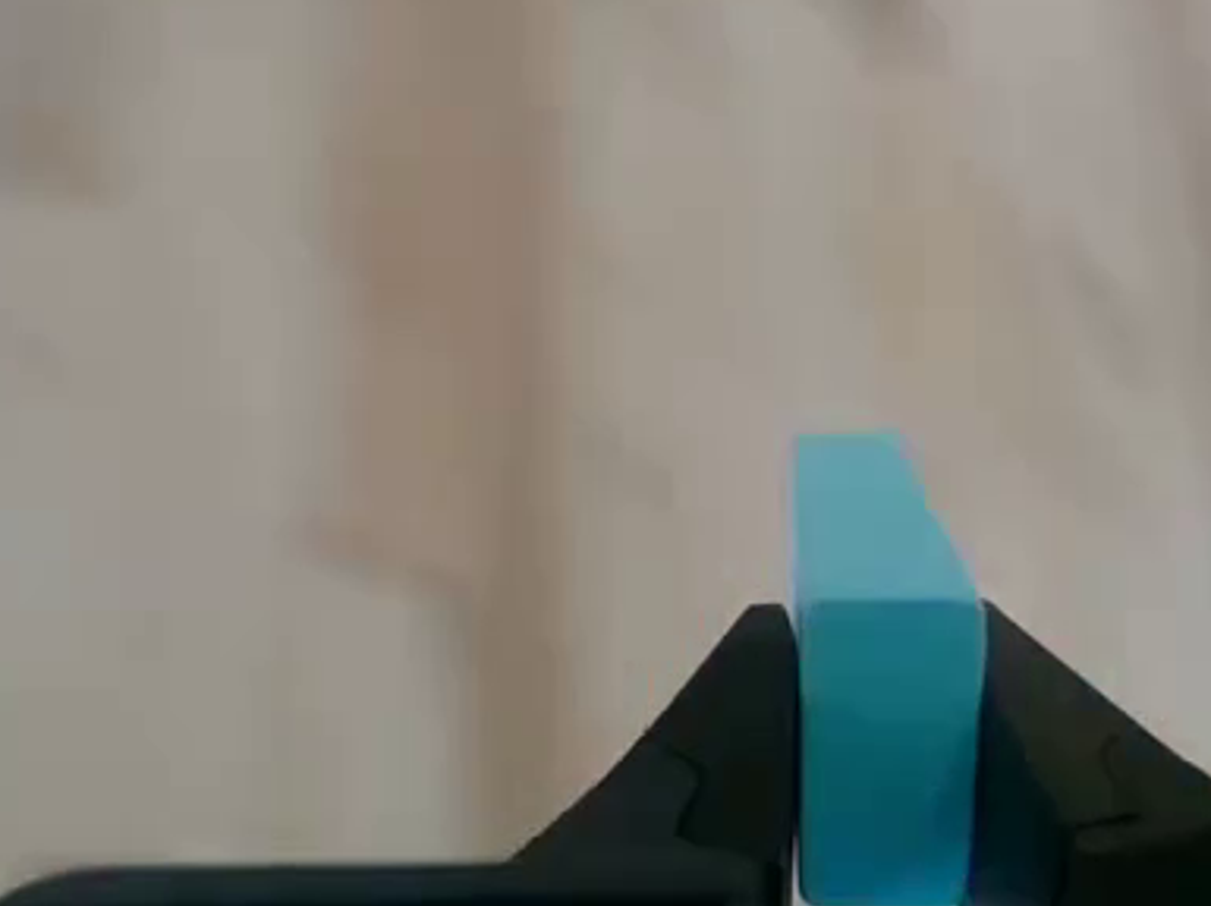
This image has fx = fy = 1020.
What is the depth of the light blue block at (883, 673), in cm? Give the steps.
True span ≈ 1.5 cm
Opposite edges: (800, 673), (982, 673)
Span in the image = 982 − 800 = 182 px
Distance from the camera = focal length × true span ÷ span in the image = 1020 × 1.5 ÷ 182 = 8.4 cm
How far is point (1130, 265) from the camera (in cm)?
35.4
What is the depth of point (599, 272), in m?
0.365
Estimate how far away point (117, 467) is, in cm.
35.4
